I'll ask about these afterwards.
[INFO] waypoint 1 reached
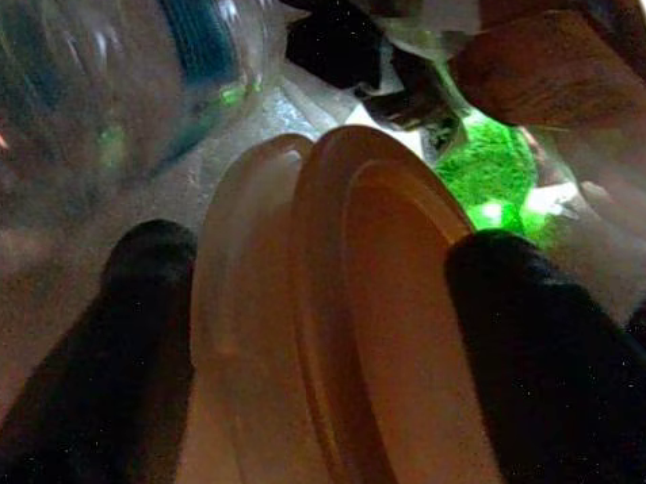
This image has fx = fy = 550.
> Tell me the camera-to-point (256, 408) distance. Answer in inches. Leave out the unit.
3.1
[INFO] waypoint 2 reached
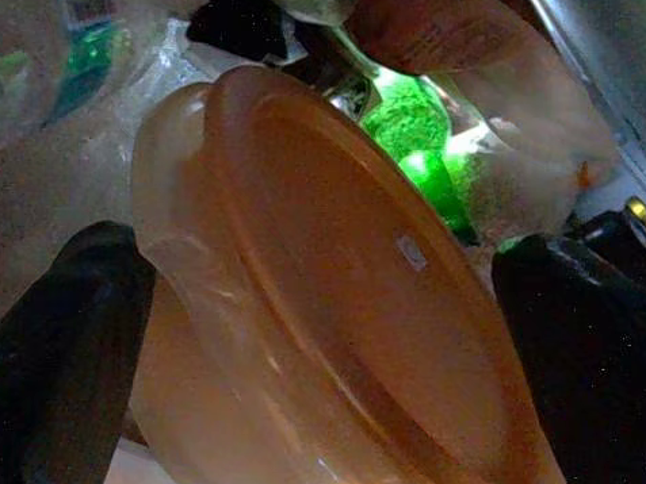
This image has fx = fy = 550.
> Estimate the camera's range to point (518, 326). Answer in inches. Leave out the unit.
3.7
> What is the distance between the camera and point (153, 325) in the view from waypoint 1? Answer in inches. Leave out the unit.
2.8
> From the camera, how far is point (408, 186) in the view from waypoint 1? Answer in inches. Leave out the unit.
5.9
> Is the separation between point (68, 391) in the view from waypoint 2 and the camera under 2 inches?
no
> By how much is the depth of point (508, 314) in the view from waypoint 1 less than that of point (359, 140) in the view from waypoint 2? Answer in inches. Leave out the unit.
5.3
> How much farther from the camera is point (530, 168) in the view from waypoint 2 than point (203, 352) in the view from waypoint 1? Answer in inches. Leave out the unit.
12.6
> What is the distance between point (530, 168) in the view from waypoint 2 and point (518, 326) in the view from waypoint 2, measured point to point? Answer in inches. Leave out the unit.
13.1
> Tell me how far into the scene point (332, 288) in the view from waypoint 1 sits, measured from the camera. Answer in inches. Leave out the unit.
3.4
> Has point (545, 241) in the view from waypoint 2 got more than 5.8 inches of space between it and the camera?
no
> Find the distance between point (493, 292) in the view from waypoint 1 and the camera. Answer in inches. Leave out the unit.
3.3
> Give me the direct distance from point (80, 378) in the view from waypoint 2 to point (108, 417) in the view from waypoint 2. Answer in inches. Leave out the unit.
0.5
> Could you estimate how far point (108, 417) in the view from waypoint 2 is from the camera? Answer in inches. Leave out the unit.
3.0
